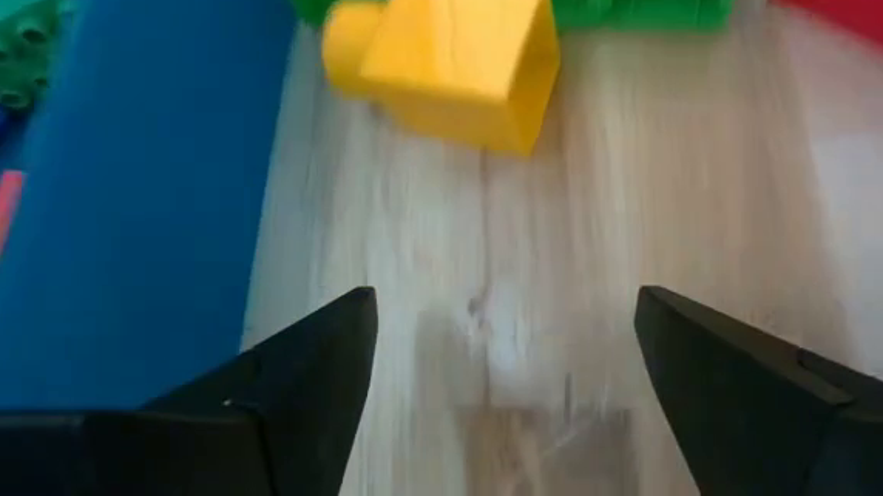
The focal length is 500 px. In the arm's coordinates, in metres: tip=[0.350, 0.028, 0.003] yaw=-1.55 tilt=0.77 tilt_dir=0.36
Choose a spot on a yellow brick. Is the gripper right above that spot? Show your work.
Yellow brick: pixel (460, 53)
Spot straight below the gripper: (526, 318)
Gap right in the picture ≈ -0.005 m
Gap up in the picture ≈ 0.053 m
Picture right, in the arm's axes = (cos(yaw), sin(yaw)) = (cos(-1.55), sin(-1.55)) = (0.021, -1.000)
Picture up, in the arm's axes = (-sin(yaw), cos(yaw)) = (1.000, 0.021)
Move = gap right × picture right + gap up × picture up = -0.005 × (0.021, -1.000) + 0.053 × (1.000, 0.021) = (0.053, 0.006) m
New position = tip + move = (0.350, 0.028) + (0.053, 0.006) = (0.403, 0.034) m
Distance to move = √(0.053² + 0.006²) = 0.053 m
Lined up (within 0.02 m)? 0.053 ≥ 0.02, so no
